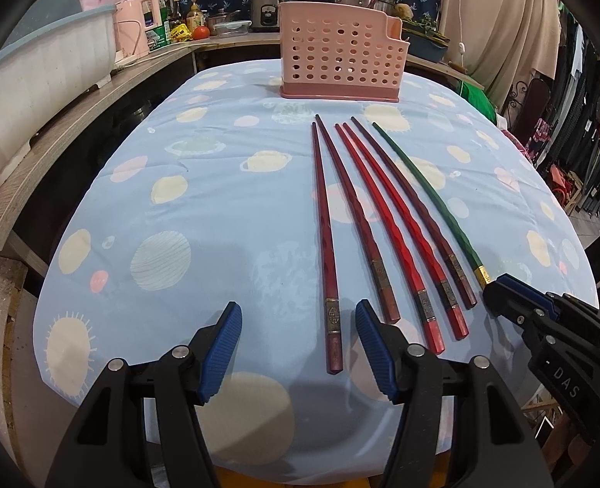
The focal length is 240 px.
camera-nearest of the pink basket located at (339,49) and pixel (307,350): Pixel (307,350)
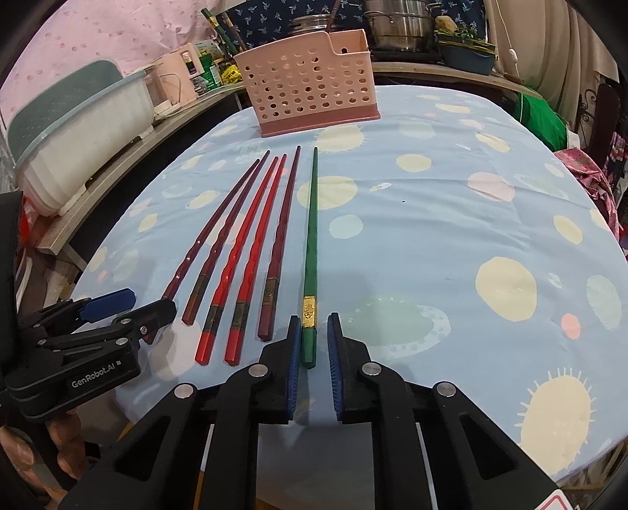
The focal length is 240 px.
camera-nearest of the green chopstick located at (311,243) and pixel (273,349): Pixel (273,349)
